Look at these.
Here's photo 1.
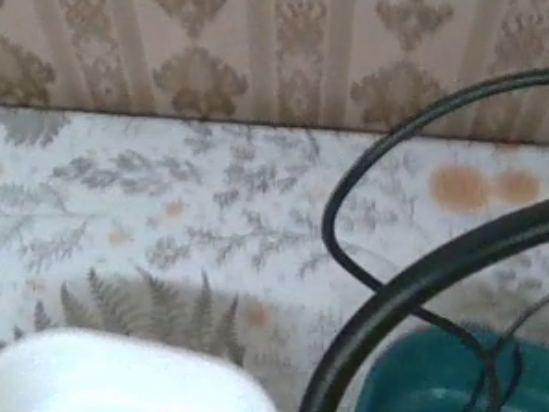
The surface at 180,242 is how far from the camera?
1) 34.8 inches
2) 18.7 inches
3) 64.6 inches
2
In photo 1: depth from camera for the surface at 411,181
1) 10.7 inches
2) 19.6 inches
2
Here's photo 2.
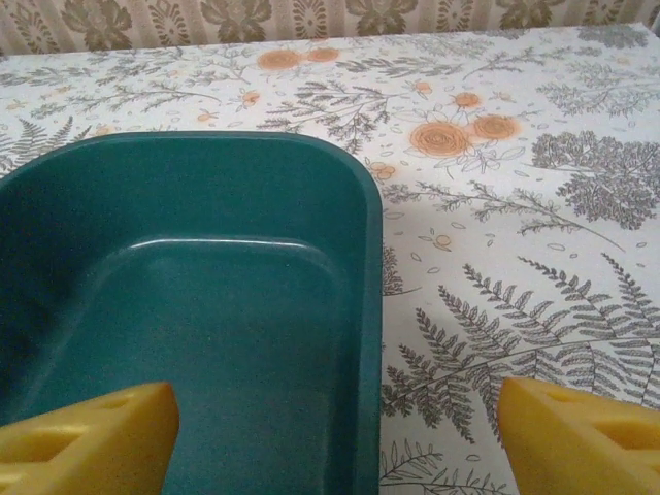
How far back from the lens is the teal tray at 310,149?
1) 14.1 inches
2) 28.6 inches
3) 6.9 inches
3
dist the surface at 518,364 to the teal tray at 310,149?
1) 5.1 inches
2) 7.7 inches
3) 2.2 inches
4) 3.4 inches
1
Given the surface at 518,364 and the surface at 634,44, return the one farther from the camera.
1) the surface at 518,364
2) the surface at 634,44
2
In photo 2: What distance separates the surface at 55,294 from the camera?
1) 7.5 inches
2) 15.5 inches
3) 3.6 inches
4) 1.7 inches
1
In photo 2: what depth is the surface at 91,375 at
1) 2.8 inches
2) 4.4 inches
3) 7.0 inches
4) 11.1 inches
3
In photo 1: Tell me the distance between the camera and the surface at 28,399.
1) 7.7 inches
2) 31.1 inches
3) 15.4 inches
3
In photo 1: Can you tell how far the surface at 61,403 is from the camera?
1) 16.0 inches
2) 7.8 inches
1
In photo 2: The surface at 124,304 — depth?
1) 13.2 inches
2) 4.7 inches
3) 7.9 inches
3
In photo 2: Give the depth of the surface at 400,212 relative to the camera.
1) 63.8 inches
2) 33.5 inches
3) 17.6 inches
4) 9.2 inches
4
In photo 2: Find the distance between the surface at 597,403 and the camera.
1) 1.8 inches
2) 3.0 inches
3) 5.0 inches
2
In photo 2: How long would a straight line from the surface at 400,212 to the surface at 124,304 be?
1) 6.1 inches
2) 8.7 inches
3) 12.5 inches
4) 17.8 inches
1
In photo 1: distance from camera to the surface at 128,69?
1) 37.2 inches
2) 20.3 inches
2
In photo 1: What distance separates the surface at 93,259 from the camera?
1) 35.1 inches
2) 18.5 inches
2
